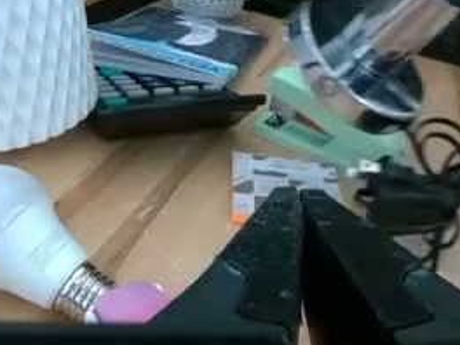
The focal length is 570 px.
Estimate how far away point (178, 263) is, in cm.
31.2
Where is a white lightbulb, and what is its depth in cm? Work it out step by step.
Location: (4, 248)
Edge pixels: (8, 290), (41, 184)
Apparent span = √((41 − 8)² + (290 − 184)²) = 111 px
Physical span ≈ 5.2 cm
Distance from the camera = focal length × physical span / apparent span = 570 × 5.2 / 111 = 26.7 cm
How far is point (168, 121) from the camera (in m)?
0.42
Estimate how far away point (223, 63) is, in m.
0.50
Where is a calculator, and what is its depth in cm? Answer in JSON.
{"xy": [150, 105], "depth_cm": 41.4}
